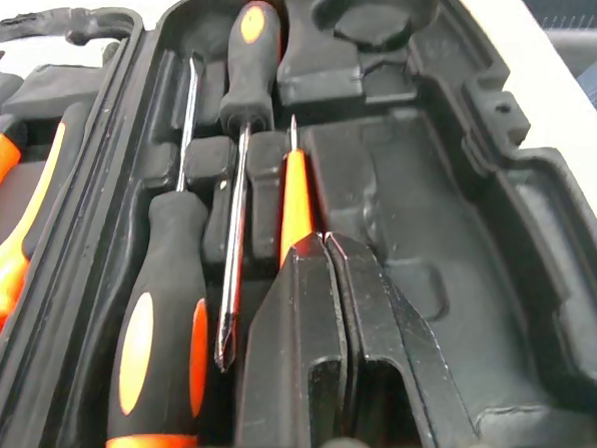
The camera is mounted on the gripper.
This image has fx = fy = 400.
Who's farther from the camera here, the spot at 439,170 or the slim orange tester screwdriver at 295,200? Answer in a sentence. Between the spot at 439,170 and the slim orange tester screwdriver at 295,200, the greater distance from the camera belongs to the spot at 439,170.
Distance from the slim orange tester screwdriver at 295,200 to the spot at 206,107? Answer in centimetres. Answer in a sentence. Between the spot at 206,107 and the slim orange tester screwdriver at 295,200, the distance is 7 cm.
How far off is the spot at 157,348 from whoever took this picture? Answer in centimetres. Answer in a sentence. Measured from the camera, the spot at 157,348 is 10 cm away.
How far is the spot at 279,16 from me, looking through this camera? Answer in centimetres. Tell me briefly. The spot at 279,16 sits 20 cm from the camera.
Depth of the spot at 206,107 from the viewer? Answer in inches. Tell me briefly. The depth of the spot at 206,107 is 7 in.
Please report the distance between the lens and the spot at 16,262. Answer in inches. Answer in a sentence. The estimated depth of the spot at 16,262 from the camera is 5 in.
